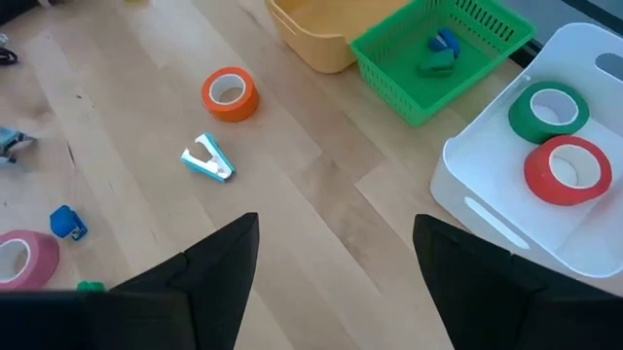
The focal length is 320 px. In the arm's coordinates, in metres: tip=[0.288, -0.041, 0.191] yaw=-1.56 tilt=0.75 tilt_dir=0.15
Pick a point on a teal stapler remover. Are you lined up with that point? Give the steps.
Teal stapler remover: at (217, 168)
Where the gripper would land if lowered vertically: (349, 273)
Error right in the image ≈ -0.136 m
Error up in the image ≈ 0.108 m
Image right, in the arm's axes = (cos(yaw), sin(yaw)) = (cos(-1.56), sin(-1.56)) = (0.011, -1.000)
Image up, in the arm's axes = (-sin(yaw), cos(yaw)) = (1.000, 0.011)
Move = error right * image right + error up * image up = -0.136 * (0.011, -1.000) + 0.108 * (1.000, 0.011) = (0.107, 0.137) m
New position = tip + move = (0.288, -0.041) + (0.107, 0.137) = (0.395, 0.096) m
Distance to move = sqrt(0.107^2 + 0.137^2) = 0.174 m
Lined up (within 0.02 m)? 0.174 >= 0.02, so no
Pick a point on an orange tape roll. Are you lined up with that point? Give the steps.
Orange tape roll: at (230, 79)
Where the gripper would land if lowered vertically: (349, 273)
Error right in the image ≈ -0.130 m
Error up in the image ≈ 0.220 m
Image right, in the arm's axes = (cos(yaw), sin(yaw)) = (cos(-1.56), sin(-1.56)) = (0.011, -1.000)
Image up, in the arm's axes = (-sin(yaw), cos(yaw)) = (1.000, 0.011)
Move = error right * image right + error up * image up = -0.130 * (0.011, -1.000) + 0.220 * (1.000, 0.011) = (0.219, 0.132) m
New position = tip + move = (0.288, -0.041) + (0.219, 0.132) = (0.507, 0.091) m
Distance to move = sqrt(0.219^2 + 0.132^2) = 0.256 m
Lined up (within 0.02 m)? 0.256 >= 0.02, so no
